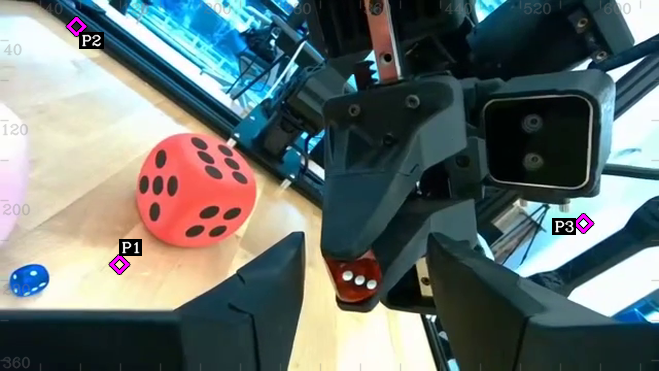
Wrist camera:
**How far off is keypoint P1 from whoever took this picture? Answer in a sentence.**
It's 25.9 centimetres away.

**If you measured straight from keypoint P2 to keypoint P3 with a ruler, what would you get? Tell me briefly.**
About 362.7 centimetres.

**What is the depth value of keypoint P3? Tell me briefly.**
Depth: 294.0 centimetres.

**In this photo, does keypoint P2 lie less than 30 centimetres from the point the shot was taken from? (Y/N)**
N

